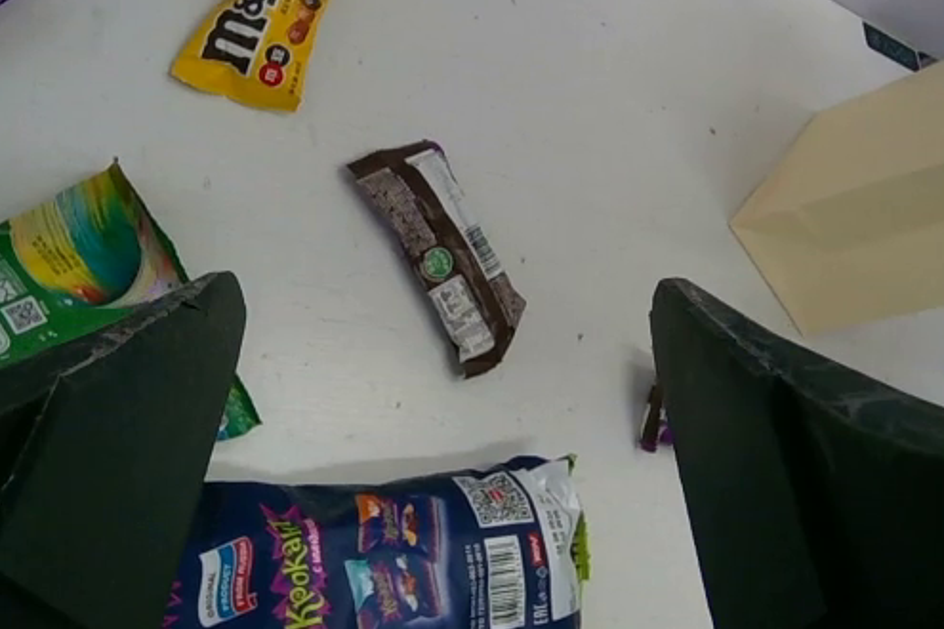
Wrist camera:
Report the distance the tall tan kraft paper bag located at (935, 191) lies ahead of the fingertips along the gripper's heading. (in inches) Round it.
roughly 9in
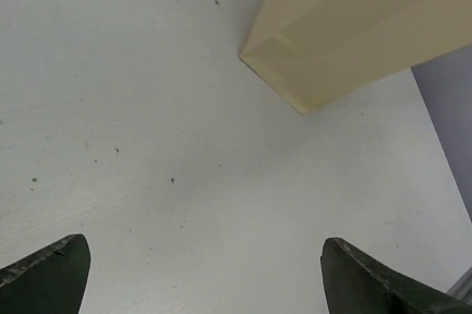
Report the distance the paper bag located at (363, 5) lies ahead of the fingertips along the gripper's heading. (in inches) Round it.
roughly 13in
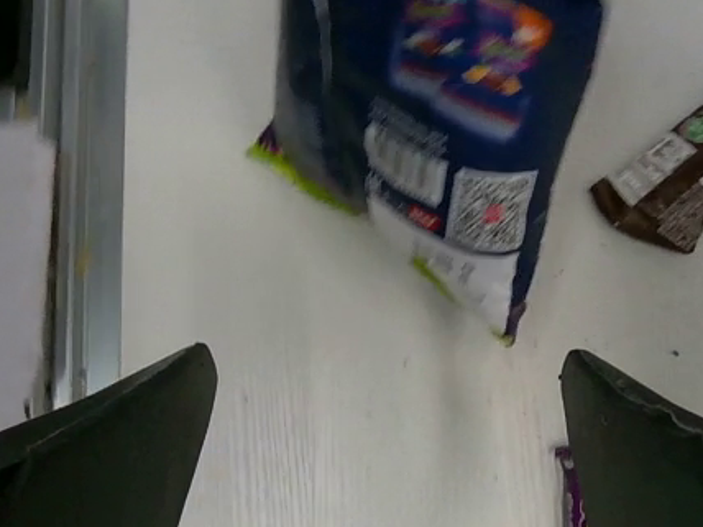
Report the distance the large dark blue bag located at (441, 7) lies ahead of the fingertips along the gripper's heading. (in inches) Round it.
roughly 4in
